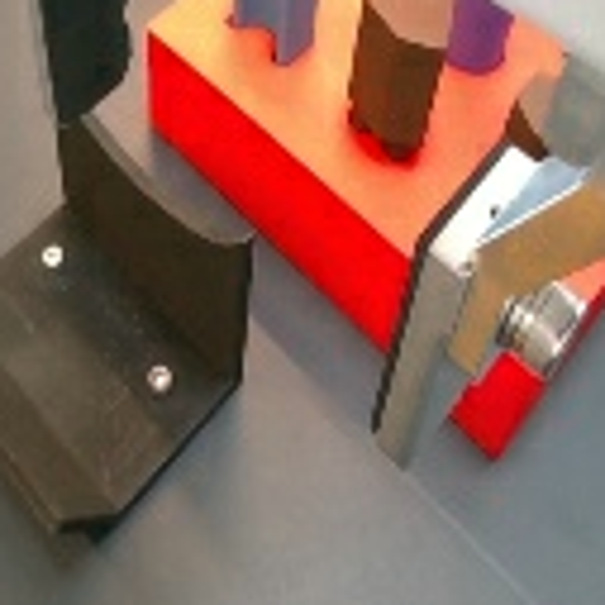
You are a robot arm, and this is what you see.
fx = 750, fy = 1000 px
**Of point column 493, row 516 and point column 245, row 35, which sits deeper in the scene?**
point column 245, row 35

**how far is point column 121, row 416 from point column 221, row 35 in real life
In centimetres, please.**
roughly 15.8 cm

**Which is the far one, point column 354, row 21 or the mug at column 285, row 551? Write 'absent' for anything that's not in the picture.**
absent

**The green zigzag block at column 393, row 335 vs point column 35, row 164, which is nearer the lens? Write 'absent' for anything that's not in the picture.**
absent

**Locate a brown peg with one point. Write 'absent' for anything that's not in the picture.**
column 402, row 64

